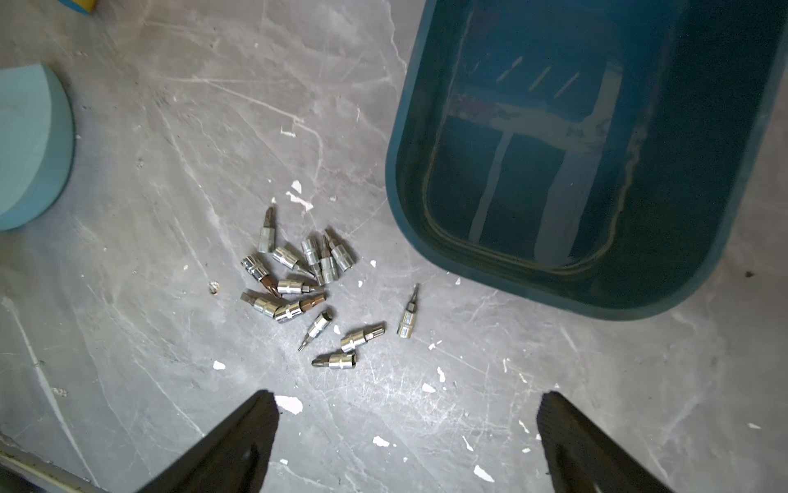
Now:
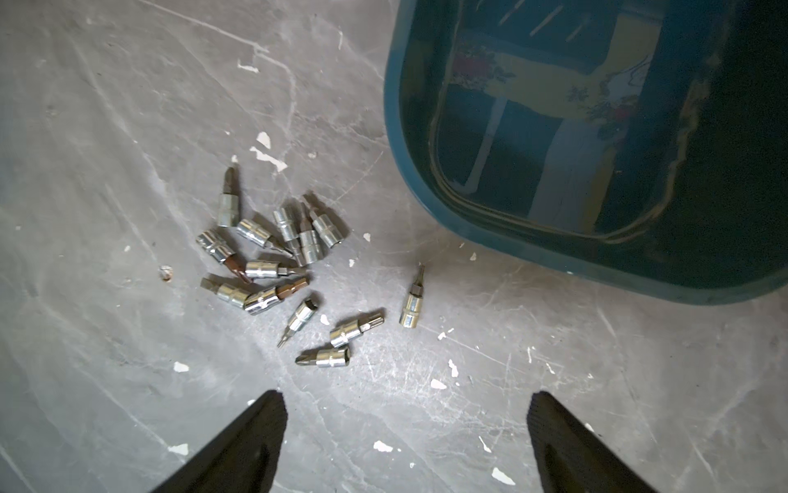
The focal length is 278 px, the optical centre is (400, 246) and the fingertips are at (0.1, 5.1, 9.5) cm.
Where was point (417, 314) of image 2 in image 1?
[411, 326]
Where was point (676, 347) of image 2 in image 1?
[629, 363]
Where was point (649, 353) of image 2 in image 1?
[606, 367]
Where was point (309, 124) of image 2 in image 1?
[331, 175]
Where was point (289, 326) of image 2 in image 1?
[308, 334]
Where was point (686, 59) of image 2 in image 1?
[633, 108]
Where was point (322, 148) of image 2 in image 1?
[341, 193]
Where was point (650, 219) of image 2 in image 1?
[596, 258]
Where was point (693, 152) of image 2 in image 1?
[628, 205]
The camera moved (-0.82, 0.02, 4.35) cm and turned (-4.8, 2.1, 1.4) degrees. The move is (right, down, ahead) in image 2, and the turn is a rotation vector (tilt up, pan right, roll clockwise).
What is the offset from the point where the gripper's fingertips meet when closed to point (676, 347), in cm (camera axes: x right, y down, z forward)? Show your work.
Match in image 1: (629, 363)
Lens distortion: small
With the camera's turn undone = (629, 363) rotated by (4.8, -2.1, -1.4) degrees = (608, 328)
Parallax in x = 608 - 676 = -68 px
Pixels from centre = 608 - 400 = 208 px
Depth = (focal length * move right - pixels from centre * move ahead) / parallax = (278 * (-0.82) - 208 * 4.35) / (-68) = (-227.96 - 904.8) / (-68) = -1132.76 / (-68) = 16.7 cm
Right of the camera: about 16.6 cm
Down from the camera: about 5.7 cm
Offset = (right, down, depth) - fingertips = (16.6, 5.7, 16.7) - (0.1, 5.1, 9.5) = (16.5, 0.6, 7.2) cm
Would the fingertips close on that exact spot? no
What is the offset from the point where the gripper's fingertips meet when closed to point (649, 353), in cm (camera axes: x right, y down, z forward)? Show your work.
Match in image 1: (606, 367)
Lens distortion: small
With the camera's turn undone = (606, 367) rotated by (4.8, -2.1, -1.4) degrees = (587, 333)
Parallax in x = 587 - 649 = -62 px
Pixels from centre = 587 - 400 = 187 px
Depth = (focal length * move right - pixels from centre * move ahead) / parallax = (278 * (-0.82) - 187 * 4.35) / (-62) = (-227.96 - 813.45) / (-62) = -1041.41 / (-62) = 16.8 cm
Right of the camera: about 15.1 cm
Down from the camera: about 6.0 cm
Offset = (right, down, depth) - fingertips = (15.1, 6.0, 16.8) - (0.1, 5.1, 9.5) = (15.0, 0.9, 7.3) cm
Would the fingertips close on that exact spot? no
